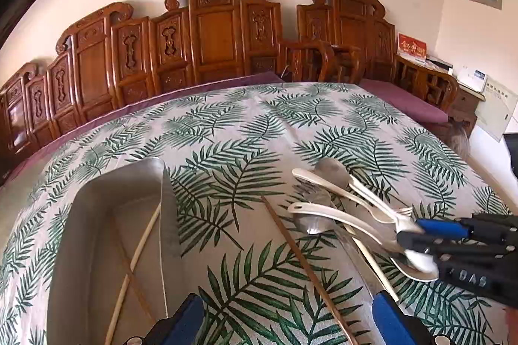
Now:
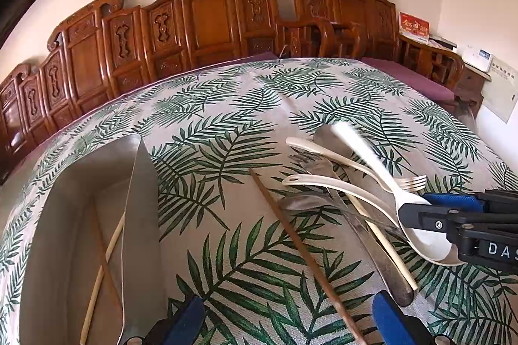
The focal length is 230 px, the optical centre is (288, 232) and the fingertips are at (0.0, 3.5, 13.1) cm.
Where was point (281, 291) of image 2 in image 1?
[287, 301]
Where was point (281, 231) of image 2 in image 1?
[287, 252]
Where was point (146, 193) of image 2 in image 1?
[168, 213]
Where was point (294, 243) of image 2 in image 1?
[299, 262]
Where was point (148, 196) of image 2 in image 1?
[170, 215]
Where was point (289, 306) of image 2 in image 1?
[294, 313]
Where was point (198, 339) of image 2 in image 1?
[218, 339]
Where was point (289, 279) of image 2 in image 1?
[294, 292]
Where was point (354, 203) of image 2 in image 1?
[348, 229]
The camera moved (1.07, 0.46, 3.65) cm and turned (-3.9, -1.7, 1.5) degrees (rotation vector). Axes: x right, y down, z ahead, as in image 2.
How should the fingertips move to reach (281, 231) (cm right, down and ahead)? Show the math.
In image 1: (287, 252)
Lens distortion: small
Without the rotation = (287, 252) rotated by (3.9, 1.7, -1.5) degrees = (294, 236)
Shift in x = 294 - 281 = 13 px
Pixels from centre = 294 - 288 = 6 px
Depth = (focal length · move right - pixels from centre · move ahead) / shift = (230 · 1.07 - 6 · 3.65) / 13 = (246.1 - 21.9) / 13 = 224.2 / 13 = 17.2 cm
Right of the camera = (x - centre x) · depth / focal length = (281 - 288) · 17.2 / 230 = -0.5 cm
Down from the camera = (y - centre y) · depth / focal length = (231 - 232) · 17.2 / 230 = -0.1 cm
Offset = (right, down, depth) - fingertips = (-0.5, -0.1, 17.2) - (0.0, 3.5, 13.1) = (-0.5, -3.6, 4.1) cm
Between the fingers? no
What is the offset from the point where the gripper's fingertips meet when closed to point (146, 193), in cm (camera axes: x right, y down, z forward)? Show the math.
In image 1: (168, 213)
Lens distortion: too large to triangulate
Estimated depth ≈ 16.0 cm
Right of the camera ≈ -11.6 cm
Down from the camera ≈ -3.2 cm
Offset = (right, down, depth) - fingertips = (-11.6, -3.2, 16.0) - (0.0, 3.5, 13.1) = (-11.6, -6.7, 2.9) cm
Between the fingers? no
